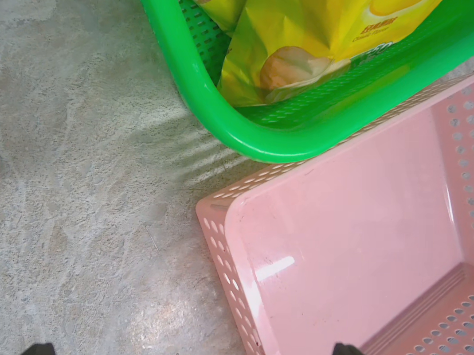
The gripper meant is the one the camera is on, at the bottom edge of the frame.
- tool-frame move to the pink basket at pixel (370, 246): 182 millimeters to the right, 107 millimeters down and 187 millimeters forward.
